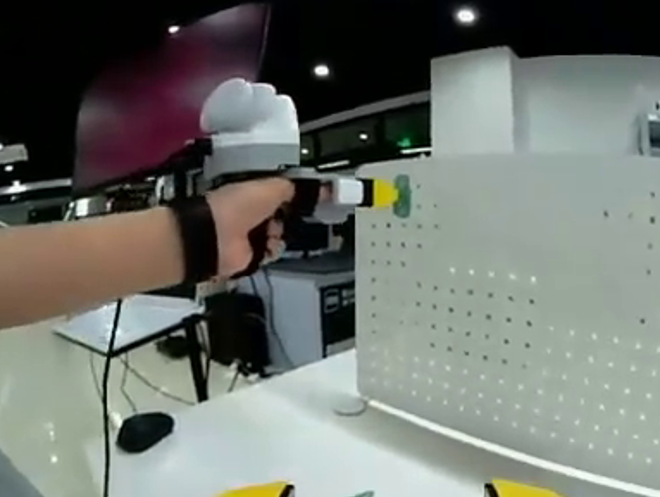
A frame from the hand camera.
**Question:** Depth reading at the white table @ x=264, y=442?
**Answer:** Around 0.44 metres.

**Question:** What's the camera's distance to the point at x=412, y=487?
**Answer:** 0.33 metres, roughly.

**Question:** what depth is the point at x=326, y=263 at
**Answer:** Its depth is about 2.91 metres.

**Question:** Between the point at x=326, y=263 and the white table @ x=264, y=442, how far is it?
**Answer:** Just about 2.47 metres.

**Question:** So how far away from us is the point at x=209, y=323 in this picture?
**Answer:** Close to 2.79 metres.

**Question:** The point at x=478, y=94: less than 1.1 metres from camera? Answer yes or no.
**Answer:** No

**Question:** Which one's further back, the point at x=562, y=114 or the point at x=383, y=225?
**Answer:** The point at x=562, y=114 is farther.

